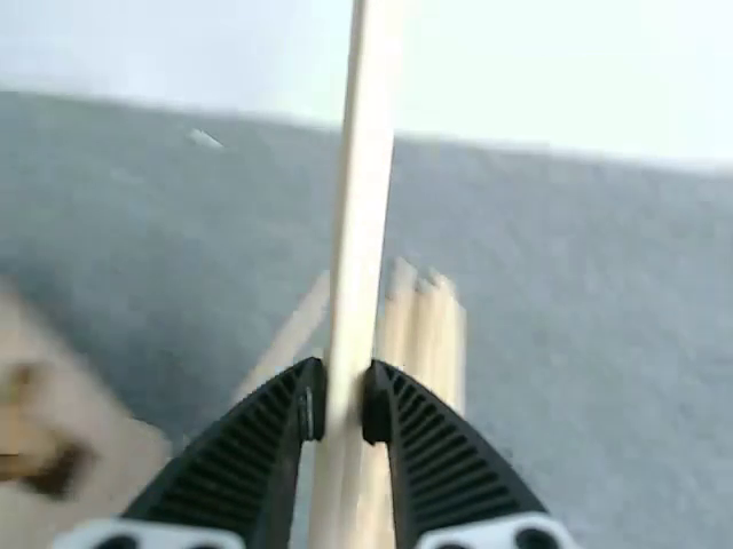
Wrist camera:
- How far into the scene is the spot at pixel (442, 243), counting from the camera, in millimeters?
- 343 millimeters.
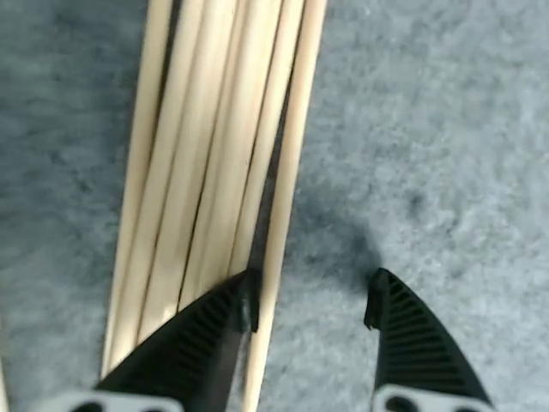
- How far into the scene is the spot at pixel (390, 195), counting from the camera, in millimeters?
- 116 millimeters.
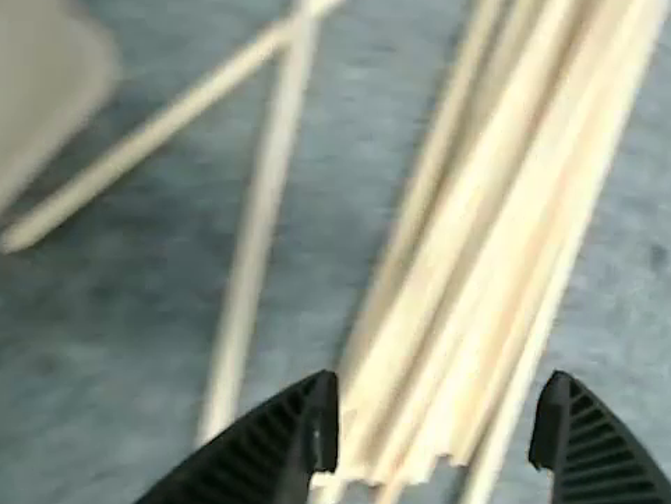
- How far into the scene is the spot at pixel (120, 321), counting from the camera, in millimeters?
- 176 millimeters.
